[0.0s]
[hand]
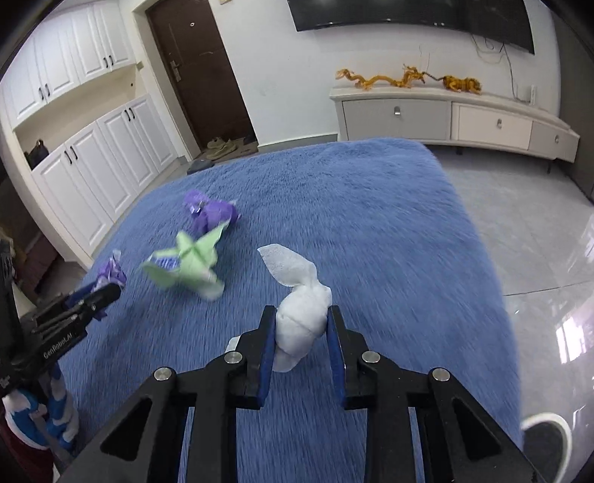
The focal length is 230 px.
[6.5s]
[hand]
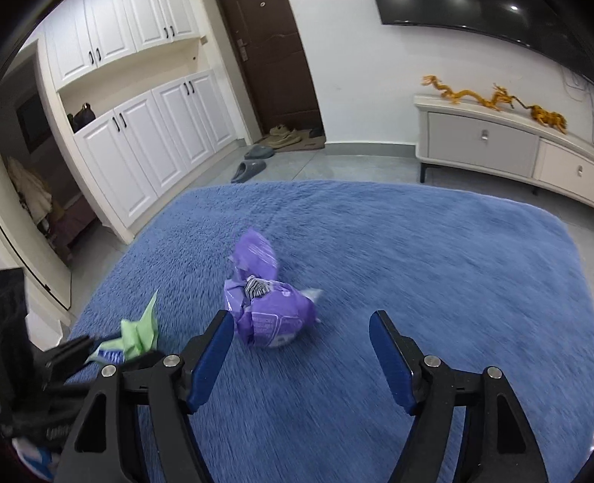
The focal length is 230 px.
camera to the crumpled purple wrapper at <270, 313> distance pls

12.3cm

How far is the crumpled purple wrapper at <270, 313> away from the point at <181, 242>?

19.5cm

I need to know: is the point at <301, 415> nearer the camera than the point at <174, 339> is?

yes

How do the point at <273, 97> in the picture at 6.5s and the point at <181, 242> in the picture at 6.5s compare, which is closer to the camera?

the point at <181, 242> in the picture at 6.5s

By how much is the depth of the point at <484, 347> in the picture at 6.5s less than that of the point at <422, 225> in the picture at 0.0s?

9.2cm

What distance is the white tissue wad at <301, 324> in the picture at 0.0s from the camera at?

10.7cm

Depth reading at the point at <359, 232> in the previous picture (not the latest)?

20.0cm

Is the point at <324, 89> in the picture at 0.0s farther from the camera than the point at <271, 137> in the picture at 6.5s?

no

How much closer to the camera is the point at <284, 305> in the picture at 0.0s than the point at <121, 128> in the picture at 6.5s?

105.6cm

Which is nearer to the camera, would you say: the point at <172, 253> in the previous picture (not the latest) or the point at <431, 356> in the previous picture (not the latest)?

the point at <431, 356> in the previous picture (not the latest)

